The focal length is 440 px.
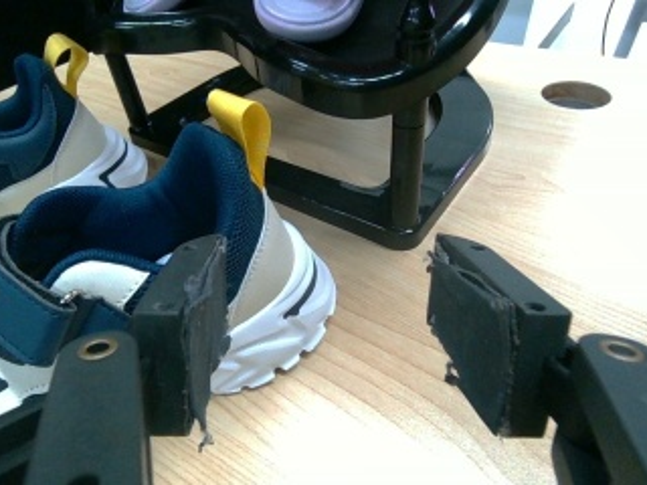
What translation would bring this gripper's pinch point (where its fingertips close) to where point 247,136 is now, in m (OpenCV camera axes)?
(-0.028, -0.046, 0.049)

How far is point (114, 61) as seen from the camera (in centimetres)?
32.0

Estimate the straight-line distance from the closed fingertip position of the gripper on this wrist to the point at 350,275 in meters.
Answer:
0.135

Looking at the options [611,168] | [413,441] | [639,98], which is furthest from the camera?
[639,98]

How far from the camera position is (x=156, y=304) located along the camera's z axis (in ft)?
0.236

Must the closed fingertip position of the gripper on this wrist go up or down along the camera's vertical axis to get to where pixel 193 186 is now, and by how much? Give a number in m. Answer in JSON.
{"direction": "up", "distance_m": 0.029}

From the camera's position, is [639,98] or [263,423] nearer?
[263,423]

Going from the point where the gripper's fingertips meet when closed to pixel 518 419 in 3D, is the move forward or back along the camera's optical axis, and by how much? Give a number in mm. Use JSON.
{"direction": "back", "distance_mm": 34}

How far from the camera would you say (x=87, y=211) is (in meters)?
0.174

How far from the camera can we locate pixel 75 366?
0.061m

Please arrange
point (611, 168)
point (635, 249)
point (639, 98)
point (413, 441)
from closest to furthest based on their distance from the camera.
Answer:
point (413, 441) < point (635, 249) < point (611, 168) < point (639, 98)

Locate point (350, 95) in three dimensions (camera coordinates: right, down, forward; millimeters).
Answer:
(12, -65, 195)

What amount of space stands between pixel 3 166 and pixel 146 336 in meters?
0.237

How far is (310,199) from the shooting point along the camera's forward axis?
11.00 inches

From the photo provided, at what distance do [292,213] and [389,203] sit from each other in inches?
2.74

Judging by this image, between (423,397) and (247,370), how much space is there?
0.077 m

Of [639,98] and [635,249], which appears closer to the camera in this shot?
[635,249]

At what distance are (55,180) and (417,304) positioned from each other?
23.1 cm

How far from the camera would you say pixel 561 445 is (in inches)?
2.79

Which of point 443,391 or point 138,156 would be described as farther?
point 138,156

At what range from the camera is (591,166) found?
30.2 cm

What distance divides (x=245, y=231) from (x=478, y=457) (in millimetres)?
126

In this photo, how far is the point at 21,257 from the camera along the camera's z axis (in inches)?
5.95

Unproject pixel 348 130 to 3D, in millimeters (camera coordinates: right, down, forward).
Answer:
(20, -90, 355)

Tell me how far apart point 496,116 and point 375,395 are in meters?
0.256

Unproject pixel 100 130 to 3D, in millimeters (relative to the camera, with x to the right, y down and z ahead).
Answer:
(-151, -76, 284)

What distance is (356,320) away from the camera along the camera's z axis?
0.225 m
